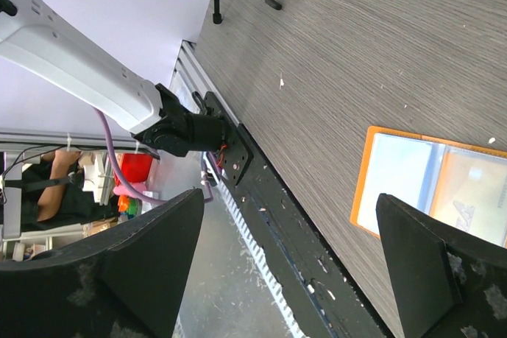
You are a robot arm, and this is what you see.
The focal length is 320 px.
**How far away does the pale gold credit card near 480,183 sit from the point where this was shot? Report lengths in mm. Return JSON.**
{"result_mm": 234}

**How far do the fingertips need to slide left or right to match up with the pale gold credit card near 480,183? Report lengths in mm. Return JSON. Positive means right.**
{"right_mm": 142}

